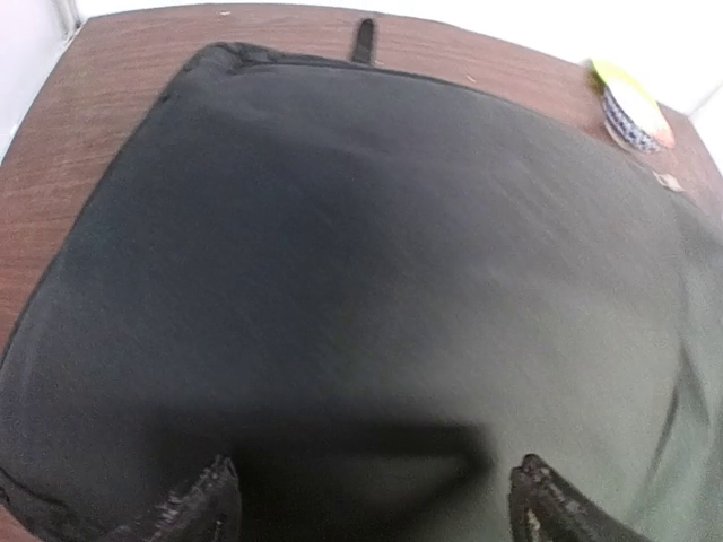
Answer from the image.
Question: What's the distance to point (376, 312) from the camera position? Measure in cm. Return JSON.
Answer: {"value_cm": 13}

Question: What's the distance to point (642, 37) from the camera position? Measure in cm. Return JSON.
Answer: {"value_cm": 46}

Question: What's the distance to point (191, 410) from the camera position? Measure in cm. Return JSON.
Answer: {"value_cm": 10}

